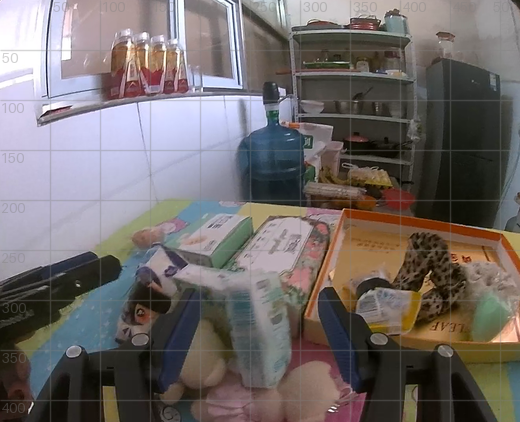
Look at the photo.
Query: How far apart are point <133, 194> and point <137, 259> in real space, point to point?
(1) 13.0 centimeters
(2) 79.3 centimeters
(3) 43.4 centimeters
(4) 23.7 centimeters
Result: 4
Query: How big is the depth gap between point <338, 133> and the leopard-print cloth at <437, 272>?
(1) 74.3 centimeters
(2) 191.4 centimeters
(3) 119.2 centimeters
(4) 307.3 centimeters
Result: 2
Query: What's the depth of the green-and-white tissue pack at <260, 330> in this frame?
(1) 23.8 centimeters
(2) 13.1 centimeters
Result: 2
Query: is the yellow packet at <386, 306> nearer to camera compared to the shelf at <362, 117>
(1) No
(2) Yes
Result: 2
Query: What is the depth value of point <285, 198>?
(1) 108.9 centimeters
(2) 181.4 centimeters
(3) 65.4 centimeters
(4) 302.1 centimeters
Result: 1
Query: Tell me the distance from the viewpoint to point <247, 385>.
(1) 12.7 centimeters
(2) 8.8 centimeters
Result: 1
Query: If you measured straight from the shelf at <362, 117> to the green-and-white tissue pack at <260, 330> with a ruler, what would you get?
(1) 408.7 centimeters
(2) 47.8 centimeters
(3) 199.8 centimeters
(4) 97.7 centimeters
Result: 3
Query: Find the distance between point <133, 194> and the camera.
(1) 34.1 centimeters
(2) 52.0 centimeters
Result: 2
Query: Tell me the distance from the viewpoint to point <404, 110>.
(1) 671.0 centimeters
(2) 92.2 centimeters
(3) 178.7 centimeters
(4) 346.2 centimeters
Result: 3
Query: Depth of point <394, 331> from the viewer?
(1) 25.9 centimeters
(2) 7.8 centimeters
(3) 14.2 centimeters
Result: 3
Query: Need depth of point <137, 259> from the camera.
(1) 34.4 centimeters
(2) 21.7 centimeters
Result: 1
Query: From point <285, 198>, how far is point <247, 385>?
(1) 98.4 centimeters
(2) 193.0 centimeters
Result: 1
